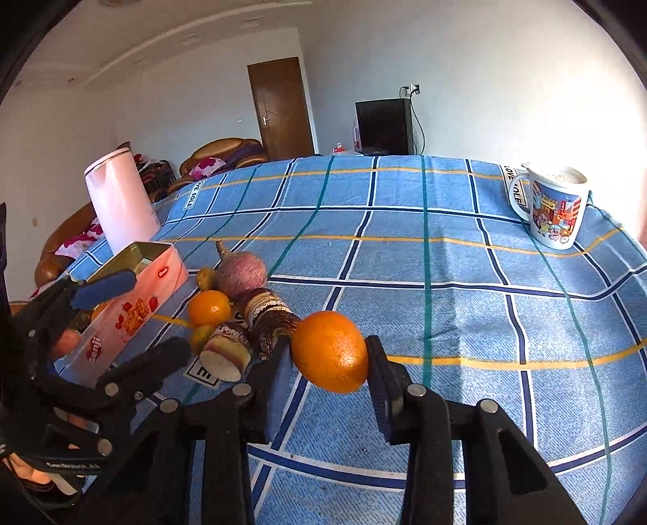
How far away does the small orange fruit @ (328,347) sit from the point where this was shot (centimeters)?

10.2 cm

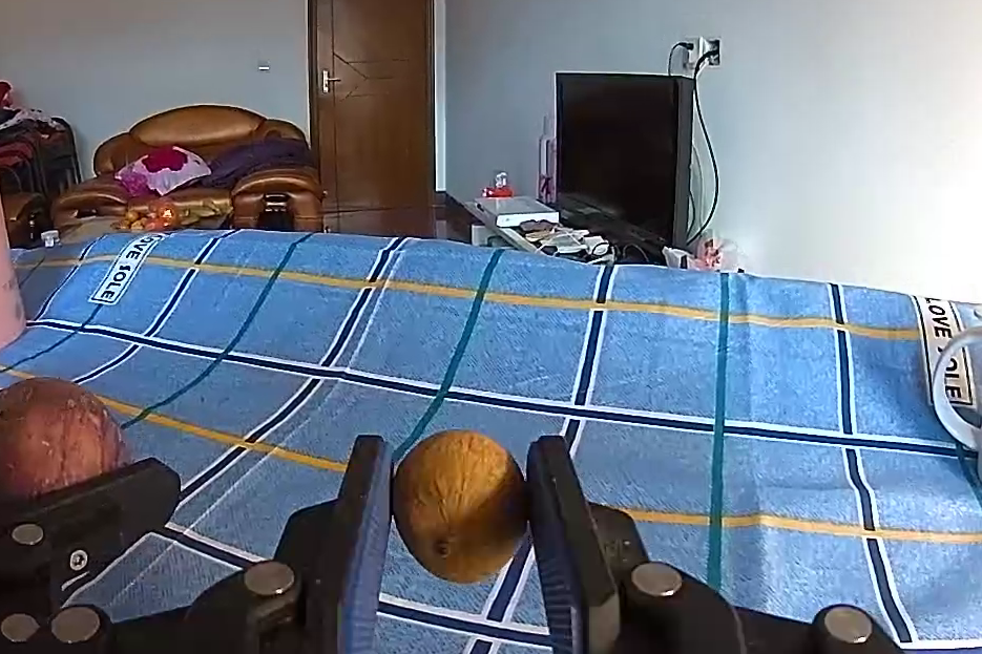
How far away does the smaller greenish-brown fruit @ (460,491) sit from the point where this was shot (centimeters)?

11.0 cm

